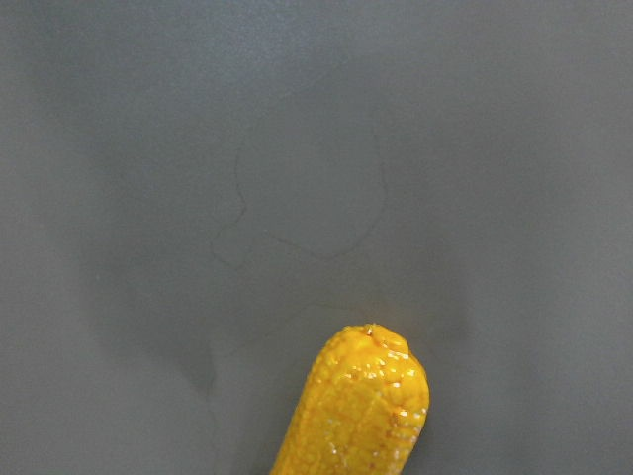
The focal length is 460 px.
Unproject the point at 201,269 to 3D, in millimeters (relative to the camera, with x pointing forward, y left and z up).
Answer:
(200, 51, -15)

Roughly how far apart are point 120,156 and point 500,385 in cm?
19.5

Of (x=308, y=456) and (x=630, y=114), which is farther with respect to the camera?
(x=630, y=114)

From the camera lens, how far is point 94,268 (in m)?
0.20

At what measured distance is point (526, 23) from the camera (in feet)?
0.62

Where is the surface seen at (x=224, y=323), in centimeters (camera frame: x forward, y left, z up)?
(20.2, 4.1, -3.9)

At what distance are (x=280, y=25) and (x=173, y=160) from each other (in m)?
0.07

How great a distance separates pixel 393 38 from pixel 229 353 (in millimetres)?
153

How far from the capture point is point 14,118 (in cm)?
19.5

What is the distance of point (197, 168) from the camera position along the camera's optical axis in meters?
0.20

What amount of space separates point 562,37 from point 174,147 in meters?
0.17

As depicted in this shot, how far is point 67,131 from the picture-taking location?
7.70 inches

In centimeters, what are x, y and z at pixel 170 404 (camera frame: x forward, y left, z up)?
(20.6, 6.6, -7.6)

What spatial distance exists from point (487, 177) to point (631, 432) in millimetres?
133

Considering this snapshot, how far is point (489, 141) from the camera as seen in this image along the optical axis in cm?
19.3

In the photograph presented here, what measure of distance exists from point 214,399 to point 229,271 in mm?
59

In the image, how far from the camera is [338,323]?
201 mm

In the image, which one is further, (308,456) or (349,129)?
(349,129)

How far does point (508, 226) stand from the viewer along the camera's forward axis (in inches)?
7.73

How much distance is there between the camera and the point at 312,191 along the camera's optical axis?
19.6 centimetres
